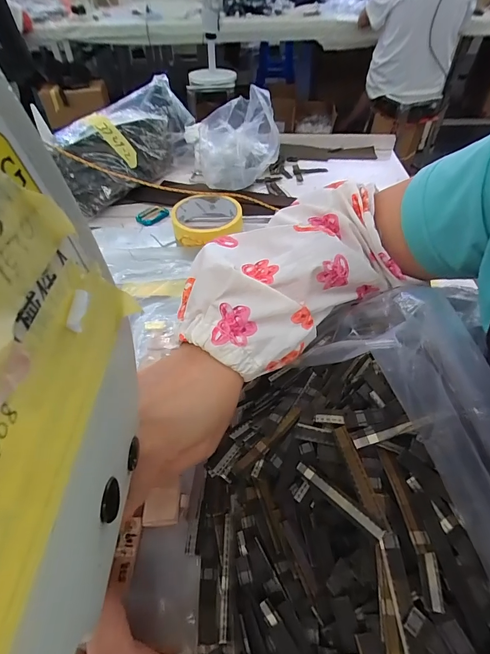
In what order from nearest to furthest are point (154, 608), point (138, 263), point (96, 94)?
point (154, 608)
point (138, 263)
point (96, 94)

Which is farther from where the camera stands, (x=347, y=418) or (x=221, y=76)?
(x=221, y=76)

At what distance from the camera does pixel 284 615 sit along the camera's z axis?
174 millimetres

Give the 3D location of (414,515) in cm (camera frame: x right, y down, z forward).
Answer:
(8.6, 9.6, 17.6)

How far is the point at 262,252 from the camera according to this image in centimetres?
24.7

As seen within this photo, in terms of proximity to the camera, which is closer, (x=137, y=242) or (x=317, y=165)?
(x=137, y=242)

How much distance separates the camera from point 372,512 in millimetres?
177

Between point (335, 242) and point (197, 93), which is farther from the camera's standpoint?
point (197, 93)

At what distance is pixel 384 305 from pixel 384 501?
0.144m

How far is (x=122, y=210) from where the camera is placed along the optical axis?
507mm

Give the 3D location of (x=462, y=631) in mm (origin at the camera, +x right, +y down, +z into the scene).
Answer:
(96, 134, 153)

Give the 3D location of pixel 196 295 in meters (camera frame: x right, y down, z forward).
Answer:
(-0.031, -0.020, 0.219)

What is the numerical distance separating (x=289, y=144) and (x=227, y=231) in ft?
1.031

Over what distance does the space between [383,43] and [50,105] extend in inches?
73.86

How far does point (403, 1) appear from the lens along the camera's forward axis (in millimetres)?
1772

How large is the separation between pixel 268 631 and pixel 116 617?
0.075 m

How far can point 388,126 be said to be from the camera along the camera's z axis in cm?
214.8

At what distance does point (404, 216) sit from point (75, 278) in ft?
0.825

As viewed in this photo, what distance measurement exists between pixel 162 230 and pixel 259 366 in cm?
31.5

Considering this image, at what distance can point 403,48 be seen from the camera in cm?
188.8

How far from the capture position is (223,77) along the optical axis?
77.38 inches

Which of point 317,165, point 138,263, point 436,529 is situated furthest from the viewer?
point 317,165

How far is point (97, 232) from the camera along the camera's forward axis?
461mm
